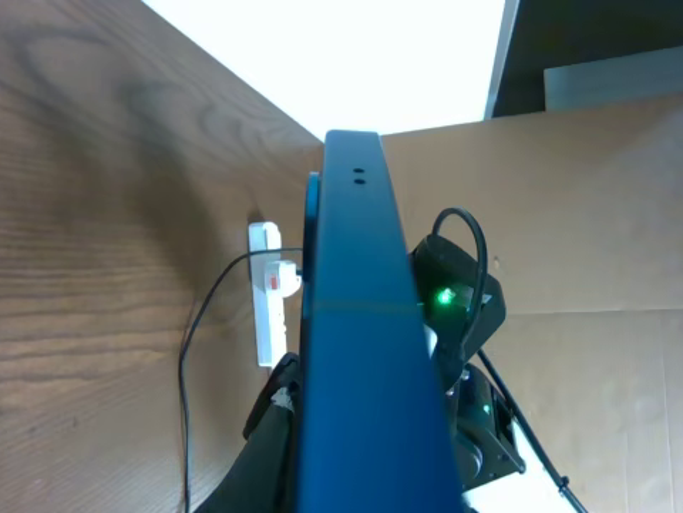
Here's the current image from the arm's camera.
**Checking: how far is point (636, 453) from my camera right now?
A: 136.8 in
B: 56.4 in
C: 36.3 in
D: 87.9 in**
C

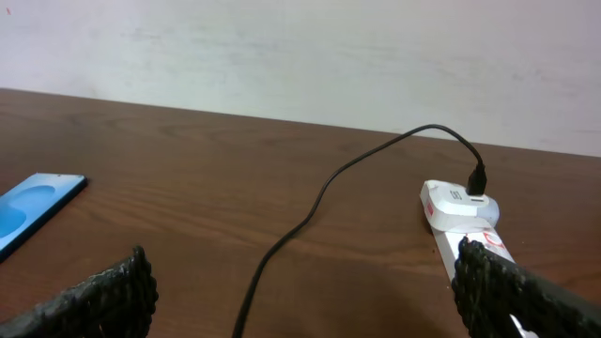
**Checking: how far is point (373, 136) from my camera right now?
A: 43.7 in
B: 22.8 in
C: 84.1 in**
B

